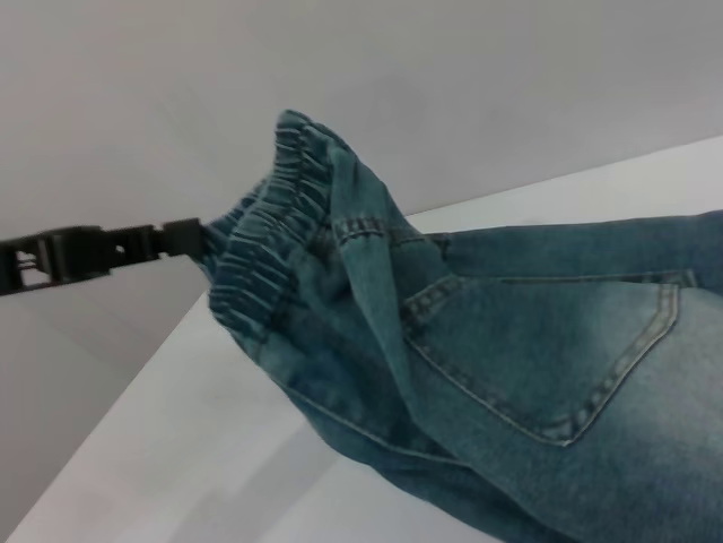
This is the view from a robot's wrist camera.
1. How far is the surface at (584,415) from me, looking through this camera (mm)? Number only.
278
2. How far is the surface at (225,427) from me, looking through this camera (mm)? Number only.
518
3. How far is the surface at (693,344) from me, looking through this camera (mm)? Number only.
274
